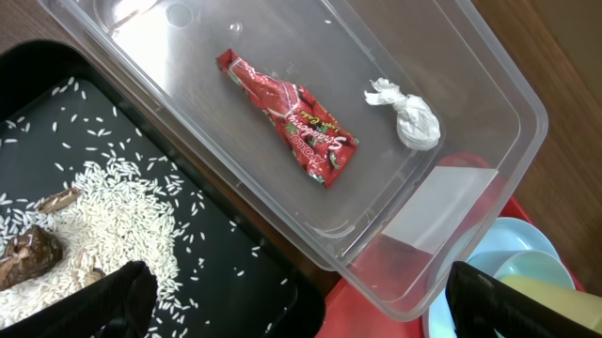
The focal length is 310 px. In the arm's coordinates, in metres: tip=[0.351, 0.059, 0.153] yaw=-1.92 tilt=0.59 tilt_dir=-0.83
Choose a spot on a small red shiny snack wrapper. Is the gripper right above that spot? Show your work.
Small red shiny snack wrapper: pixel (323, 145)
Spot straight below the gripper: (241, 223)
Offset right in the picture ≈ 0.066 m
Offset up in the picture ≈ 0.065 m
Picture right, in the arm's axes = (cos(yaw), sin(yaw)) = (cos(-1.92), sin(-1.92)) = (-0.342, -0.940)
Picture up, in the arm's axes = (-sin(yaw), cos(yaw)) = (0.940, -0.342)
Move = offset right × picture right + offset up × picture up = 0.066 × (-0.342, -0.940) + 0.065 × (0.940, -0.342) = (0.039, -0.084) m
Target = tip + move = (0.351, 0.059) + (0.039, -0.084) = (0.390, -0.025) m
Distance to move = √(0.039² + (-0.084)²) = 0.093 m
Lined up (within 0.02 m)? 0.093 ≥ 0.02, so no
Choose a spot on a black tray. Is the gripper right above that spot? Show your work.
Black tray: pixel (247, 301)
Spot straight below the gripper: (241, 223)
Offset right in the picture ≈ 0.007 m
Offset up in the picture ≈ -0.065 m
Picture right, in the arm's axes = (cos(yaw), sin(yaw)) = (cos(-1.92), sin(-1.92)) = (-0.342, -0.940)
Picture up, in the arm's axes = (-sin(yaw), cos(yaw)) = (0.940, -0.342)
Move = offset right × picture right + offset up × picture up = 0.007 × (-0.342, -0.940) + (-0.065) × (0.940, -0.342) = (-0.063, 0.016) m
Target = tip + move = (0.351, 0.059) + (-0.063, 0.016) = (0.288, 0.075) m
Distance to move = √((-0.063)² + 0.016²) = 0.065 m
Lined up (within 0.02 m)? 0.065 ≥ 0.02, so no
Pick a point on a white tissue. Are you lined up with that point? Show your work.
White tissue: pixel (419, 132)
Spot straight below the gripper: (241, 223)
Offset right in the picture ≈ 0.149 m
Offset up in the picture ≈ 0.078 m
Picture right, in the arm's axes = (cos(yaw), sin(yaw)) = (cos(-1.92), sin(-1.92)) = (-0.342, -0.940)
Picture up, in the arm's axes = (-sin(yaw), cos(yaw)) = (0.940, -0.342)
Move = offset right × picture right + offset up × picture up = 0.149 × (-0.342, -0.940) + 0.078 × (0.940, -0.342) = (0.022, -0.167) m
Target = tip + move = (0.351, 0.059) + (0.022, -0.167) = (0.373, -0.108) m
Distance to move = √(0.022² + (-0.167)²) = 0.168 m
Lined up (within 0.02 m)? 0.168 ≥ 0.02, so no
